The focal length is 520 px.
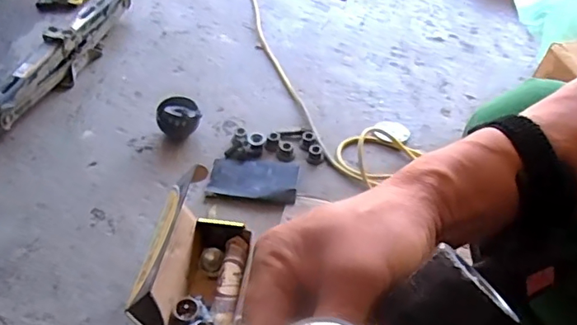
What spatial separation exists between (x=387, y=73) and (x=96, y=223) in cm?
60.6

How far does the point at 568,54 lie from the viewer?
759 millimetres

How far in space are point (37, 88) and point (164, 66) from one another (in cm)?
22.9

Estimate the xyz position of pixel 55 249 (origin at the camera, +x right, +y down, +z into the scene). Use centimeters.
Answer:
(-32.3, 12.1, 72.6)

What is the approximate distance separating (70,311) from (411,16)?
2.984 ft

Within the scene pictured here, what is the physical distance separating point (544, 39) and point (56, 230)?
3.081 ft

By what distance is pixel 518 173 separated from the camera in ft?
0.965

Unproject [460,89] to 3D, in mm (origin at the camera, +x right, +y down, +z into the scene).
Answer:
(330, -140, 1007)

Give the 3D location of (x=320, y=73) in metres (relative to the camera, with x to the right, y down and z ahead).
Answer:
(0.061, -0.172, 1.015)

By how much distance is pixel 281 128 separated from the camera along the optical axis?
90.8cm

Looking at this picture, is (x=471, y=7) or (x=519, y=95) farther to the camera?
(x=471, y=7)

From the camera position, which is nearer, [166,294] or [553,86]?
[553,86]

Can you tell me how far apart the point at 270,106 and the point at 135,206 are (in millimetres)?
304

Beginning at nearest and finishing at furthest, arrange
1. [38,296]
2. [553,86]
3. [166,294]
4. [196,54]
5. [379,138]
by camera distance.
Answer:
1. [553,86]
2. [166,294]
3. [38,296]
4. [379,138]
5. [196,54]

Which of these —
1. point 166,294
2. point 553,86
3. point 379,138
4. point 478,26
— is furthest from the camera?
point 478,26

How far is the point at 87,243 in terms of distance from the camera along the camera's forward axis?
28.96 inches

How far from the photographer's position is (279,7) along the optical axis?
1162 millimetres

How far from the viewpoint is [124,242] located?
0.738m

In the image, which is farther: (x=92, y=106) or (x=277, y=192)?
(x=92, y=106)

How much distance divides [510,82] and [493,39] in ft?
0.466

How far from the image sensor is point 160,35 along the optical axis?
1073 millimetres

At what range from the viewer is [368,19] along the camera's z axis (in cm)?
115.9

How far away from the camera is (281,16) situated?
1141 millimetres
